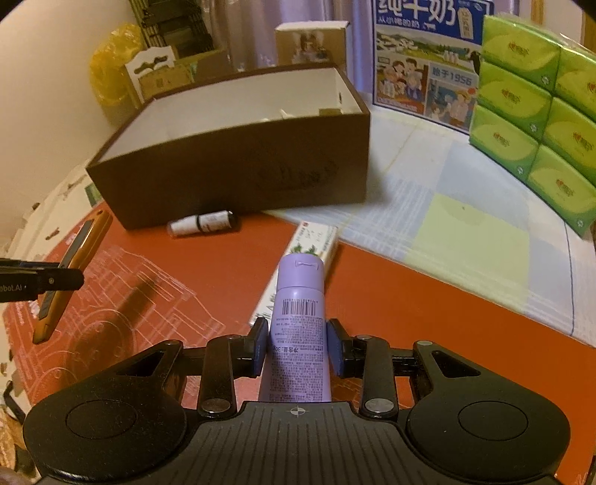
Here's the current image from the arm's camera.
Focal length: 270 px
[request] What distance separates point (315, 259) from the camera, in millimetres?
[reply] around 152 millimetres
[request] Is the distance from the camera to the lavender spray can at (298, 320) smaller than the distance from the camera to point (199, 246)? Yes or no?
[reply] yes
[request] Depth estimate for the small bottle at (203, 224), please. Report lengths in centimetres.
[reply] around 31.4 centimetres
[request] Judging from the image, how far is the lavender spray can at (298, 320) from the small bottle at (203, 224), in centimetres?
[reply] around 22.5 centimetres
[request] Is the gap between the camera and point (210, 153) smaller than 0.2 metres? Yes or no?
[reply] no
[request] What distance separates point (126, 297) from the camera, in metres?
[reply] around 0.277 metres
